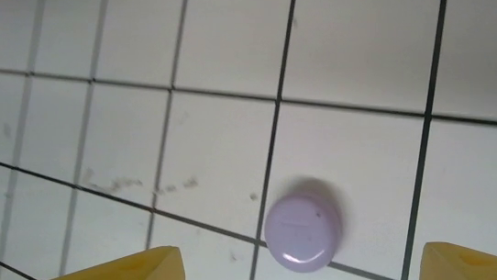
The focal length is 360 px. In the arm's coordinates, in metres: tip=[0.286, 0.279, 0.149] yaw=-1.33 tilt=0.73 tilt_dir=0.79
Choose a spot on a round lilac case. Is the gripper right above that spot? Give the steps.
Round lilac case: at (303, 224)
Where the gripper would land: (396, 214)
Gap right in the picture: about -0.053 m
Gap up in the picture: about -0.005 m
Picture right, in the arm's axes = (cos(yaw), sin(yaw)) = (cos(-1.33), sin(-1.33)) = (0.238, -0.971)
Picture up, in the arm's axes = (-sin(yaw), cos(yaw)) = (0.971, 0.238)
Move = gap right * picture right + gap up * picture up = -0.053 * (0.238, -0.971) + (-0.005) * (0.971, 0.238) = (-0.017, 0.050) m
New position = tip + move = (0.286, 0.279) + (-0.017, 0.050) = (0.269, 0.329) m
Distance to move = sqrt((-0.017)^2 + 0.050^2) = 0.053 m
Lined up (within 0.02 m)? 0.053 >= 0.02, so no
